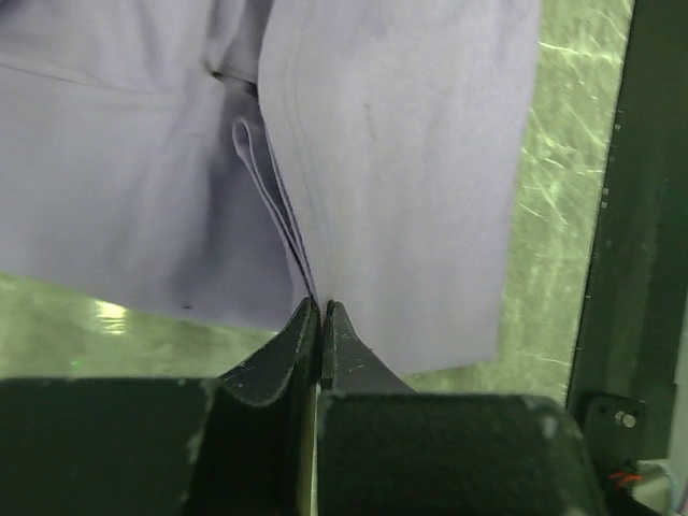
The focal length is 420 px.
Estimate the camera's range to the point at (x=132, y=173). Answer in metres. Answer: 0.200
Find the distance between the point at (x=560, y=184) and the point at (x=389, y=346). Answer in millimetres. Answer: 183
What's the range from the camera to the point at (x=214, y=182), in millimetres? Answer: 212
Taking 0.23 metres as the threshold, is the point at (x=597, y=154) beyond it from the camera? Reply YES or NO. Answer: YES
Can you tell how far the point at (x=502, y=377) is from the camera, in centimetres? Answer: 29.9
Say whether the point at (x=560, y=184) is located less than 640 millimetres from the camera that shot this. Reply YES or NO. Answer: YES
